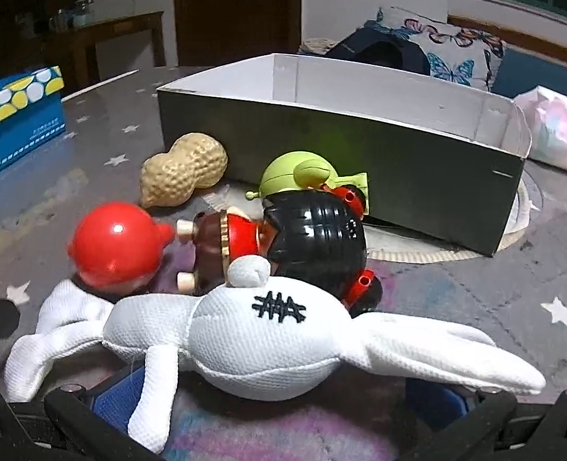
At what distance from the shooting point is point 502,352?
0.368 feet

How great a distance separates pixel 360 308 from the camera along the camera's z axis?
18.5cm

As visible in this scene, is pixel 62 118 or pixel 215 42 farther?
pixel 215 42

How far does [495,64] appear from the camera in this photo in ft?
4.843

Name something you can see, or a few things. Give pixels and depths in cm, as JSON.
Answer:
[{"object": "white plush rabbit", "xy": [274, 343], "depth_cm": 12.6}, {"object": "box", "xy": [332, 138], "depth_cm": 24.8}]

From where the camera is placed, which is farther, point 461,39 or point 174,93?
point 461,39

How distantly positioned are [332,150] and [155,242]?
0.422 feet

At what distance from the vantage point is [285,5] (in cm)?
218.8

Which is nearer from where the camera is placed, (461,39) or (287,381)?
(287,381)

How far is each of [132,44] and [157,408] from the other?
2.951m

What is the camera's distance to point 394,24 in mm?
1601

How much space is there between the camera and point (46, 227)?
26.6cm

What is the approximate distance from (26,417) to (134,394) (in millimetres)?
46

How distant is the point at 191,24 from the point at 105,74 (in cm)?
88.4

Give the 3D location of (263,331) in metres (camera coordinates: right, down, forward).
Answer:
(-0.007, 0.034, 0.127)

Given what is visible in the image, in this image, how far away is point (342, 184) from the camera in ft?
0.685

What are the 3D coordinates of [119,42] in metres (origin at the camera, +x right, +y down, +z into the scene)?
(-1.198, -1.426, 2.486)

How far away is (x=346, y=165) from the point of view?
0.254 m
